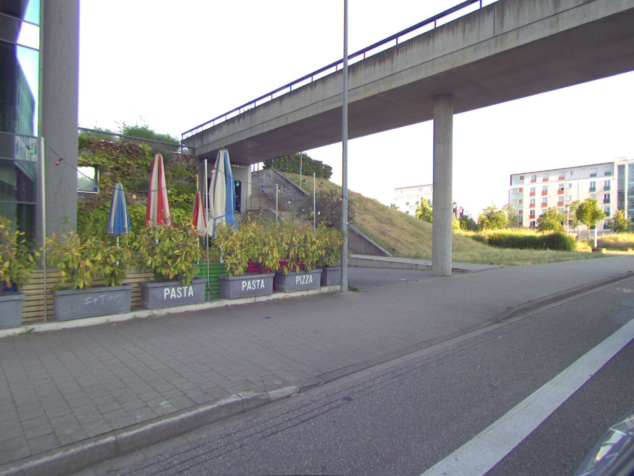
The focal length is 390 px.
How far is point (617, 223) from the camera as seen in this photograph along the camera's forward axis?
72646 mm

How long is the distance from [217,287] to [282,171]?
21.2 metres

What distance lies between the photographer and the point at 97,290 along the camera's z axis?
570 centimetres

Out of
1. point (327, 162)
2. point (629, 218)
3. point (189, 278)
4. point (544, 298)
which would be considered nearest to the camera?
point (189, 278)

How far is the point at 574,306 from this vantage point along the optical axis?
26.4 feet

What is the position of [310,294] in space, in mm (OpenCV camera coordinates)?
(-153, 1158, 8352)

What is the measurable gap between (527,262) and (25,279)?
57.2 ft

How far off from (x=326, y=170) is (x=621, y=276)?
21.7 metres

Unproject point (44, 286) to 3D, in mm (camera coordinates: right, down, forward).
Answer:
(-3914, 666, 5552)

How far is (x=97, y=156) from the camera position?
1786cm

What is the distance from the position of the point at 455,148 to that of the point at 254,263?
7.90m

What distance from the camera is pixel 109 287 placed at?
5818mm

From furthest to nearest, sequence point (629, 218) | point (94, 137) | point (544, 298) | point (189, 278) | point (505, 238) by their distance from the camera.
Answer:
point (629, 218), point (505, 238), point (94, 137), point (544, 298), point (189, 278)

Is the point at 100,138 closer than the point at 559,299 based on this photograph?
No

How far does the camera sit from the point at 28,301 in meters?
5.54

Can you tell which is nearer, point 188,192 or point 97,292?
point 97,292

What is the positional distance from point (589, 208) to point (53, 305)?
54.1 meters

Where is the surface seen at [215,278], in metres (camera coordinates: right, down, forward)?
(-1.96, 0.75, 7.56)

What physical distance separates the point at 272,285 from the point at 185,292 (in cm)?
183

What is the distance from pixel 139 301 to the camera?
6.61 meters

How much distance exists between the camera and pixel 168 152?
19959 mm

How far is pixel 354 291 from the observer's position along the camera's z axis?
29.1ft
